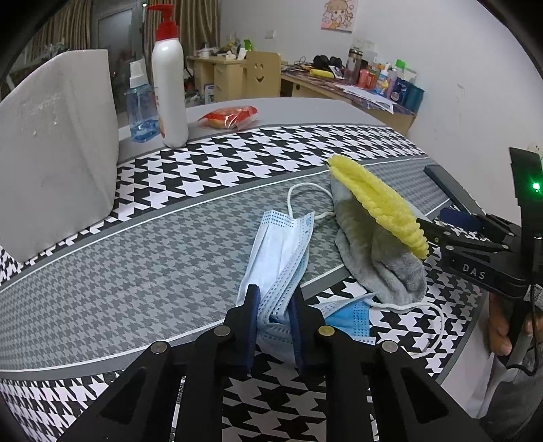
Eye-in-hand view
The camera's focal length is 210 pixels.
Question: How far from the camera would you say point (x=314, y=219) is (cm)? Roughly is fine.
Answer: The camera is 18 cm from point (x=314, y=219).

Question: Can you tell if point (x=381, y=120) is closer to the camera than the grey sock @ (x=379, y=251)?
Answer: No.

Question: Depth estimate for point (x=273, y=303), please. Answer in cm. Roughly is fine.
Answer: 10 cm from the camera.

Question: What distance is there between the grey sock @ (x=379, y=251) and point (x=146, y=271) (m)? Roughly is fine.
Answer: About 0.17 m, straight-line.

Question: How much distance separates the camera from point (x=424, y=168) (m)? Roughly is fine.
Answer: 0.30 m, roughly.

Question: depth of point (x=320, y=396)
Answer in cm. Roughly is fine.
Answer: Roughly 9 cm.

